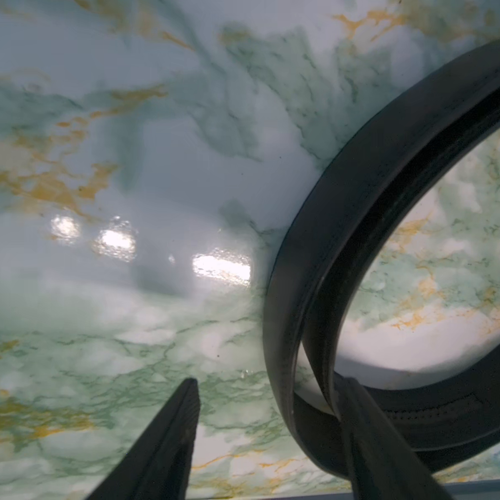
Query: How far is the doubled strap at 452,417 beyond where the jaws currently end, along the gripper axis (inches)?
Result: The doubled strap at 452,417: 2.0 in.
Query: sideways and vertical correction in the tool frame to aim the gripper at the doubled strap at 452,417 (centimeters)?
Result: Move 12.4 cm right and 9.4 cm down.
